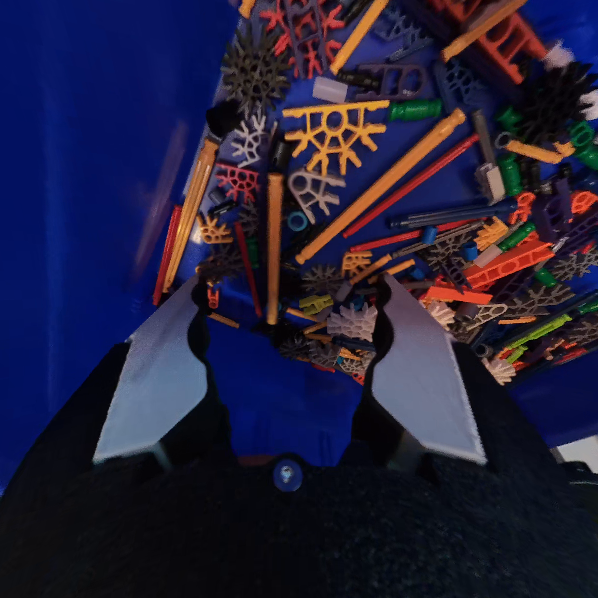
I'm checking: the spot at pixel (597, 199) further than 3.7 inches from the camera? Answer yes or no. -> yes
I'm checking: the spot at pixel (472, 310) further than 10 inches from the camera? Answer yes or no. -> no
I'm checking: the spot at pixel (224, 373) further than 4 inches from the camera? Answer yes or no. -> yes
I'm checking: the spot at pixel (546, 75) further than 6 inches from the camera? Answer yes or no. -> no
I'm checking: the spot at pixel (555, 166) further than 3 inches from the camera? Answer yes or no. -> yes
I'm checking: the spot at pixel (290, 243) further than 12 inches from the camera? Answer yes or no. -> no
